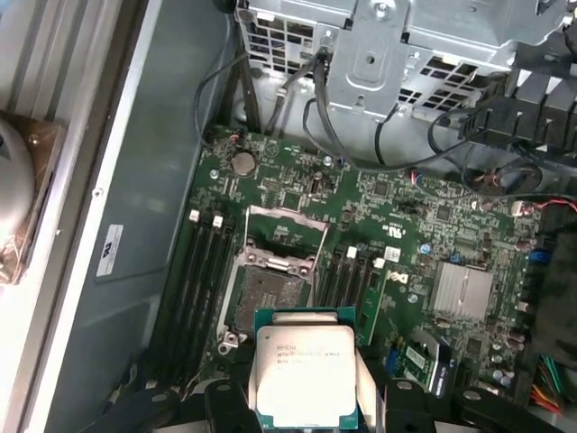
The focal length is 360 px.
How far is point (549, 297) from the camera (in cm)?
27.6
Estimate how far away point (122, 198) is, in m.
0.20
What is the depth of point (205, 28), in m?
0.26
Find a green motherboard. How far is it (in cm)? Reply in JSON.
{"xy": [429, 263], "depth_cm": 31.0}
